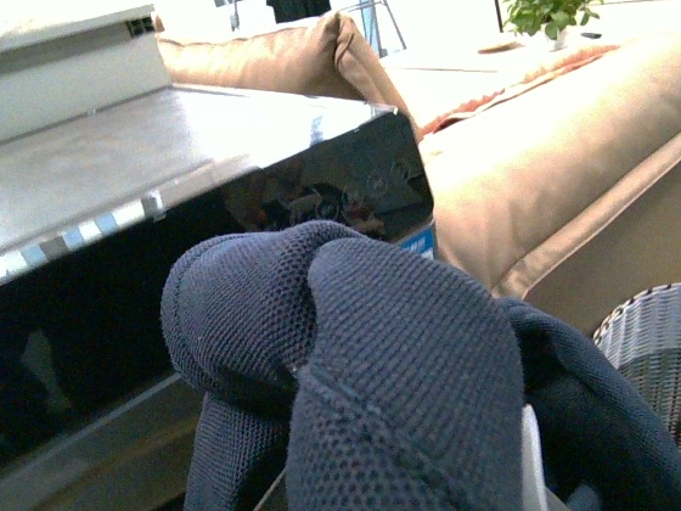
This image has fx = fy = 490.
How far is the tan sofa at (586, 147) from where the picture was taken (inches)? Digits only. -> 23.3
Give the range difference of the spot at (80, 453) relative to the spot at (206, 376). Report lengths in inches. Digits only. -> 6.4
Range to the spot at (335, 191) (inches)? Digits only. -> 12.4
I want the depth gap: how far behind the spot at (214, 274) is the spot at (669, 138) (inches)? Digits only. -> 23.0
